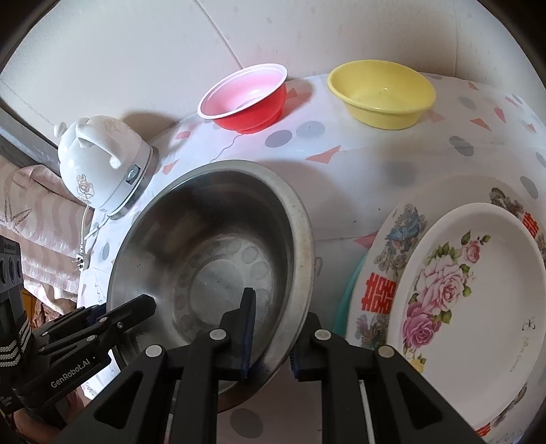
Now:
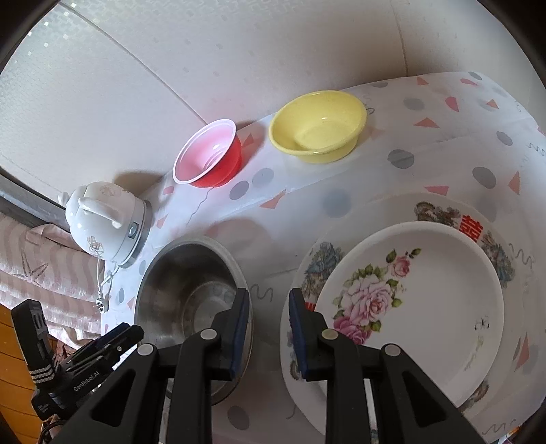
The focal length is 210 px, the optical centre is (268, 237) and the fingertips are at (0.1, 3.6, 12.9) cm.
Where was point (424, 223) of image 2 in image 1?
[500, 208]
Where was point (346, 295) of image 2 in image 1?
[422, 276]
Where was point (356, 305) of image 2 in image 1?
[429, 289]
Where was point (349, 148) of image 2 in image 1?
[412, 121]
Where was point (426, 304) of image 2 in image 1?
[488, 297]
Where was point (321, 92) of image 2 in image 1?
[383, 61]
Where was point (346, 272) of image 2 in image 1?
[432, 246]
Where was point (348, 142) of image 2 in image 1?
[415, 112]
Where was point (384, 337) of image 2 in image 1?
[450, 330]
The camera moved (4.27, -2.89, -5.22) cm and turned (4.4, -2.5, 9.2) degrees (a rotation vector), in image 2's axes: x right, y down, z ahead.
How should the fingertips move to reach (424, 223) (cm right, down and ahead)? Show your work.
Match in image 1: (500, 208)
Lens distortion: too large to triangulate
Depth ~ 12.2 cm
Right of the camera ~ 11.3 cm
Down from the camera ~ -1.0 cm
Offset = (right, down, depth) - fingertips = (11.3, -1.0, 12.2) - (0.1, 3.6, 12.9) = (11.2, -4.6, -0.7) cm
Is that point where the fingertips would close? no
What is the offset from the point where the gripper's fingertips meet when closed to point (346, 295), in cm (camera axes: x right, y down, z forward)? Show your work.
Match in image 1: (422, 276)
Lens distortion: too large to triangulate
Depth ~ 14.8 cm
Right of the camera ~ 5.9 cm
Down from the camera ~ 4.4 cm
Offset = (right, down, depth) - fingertips = (5.9, 4.4, 14.8) - (0.1, 3.6, 12.9) = (5.8, 0.8, 1.9) cm
Is that point where the fingertips would close? no
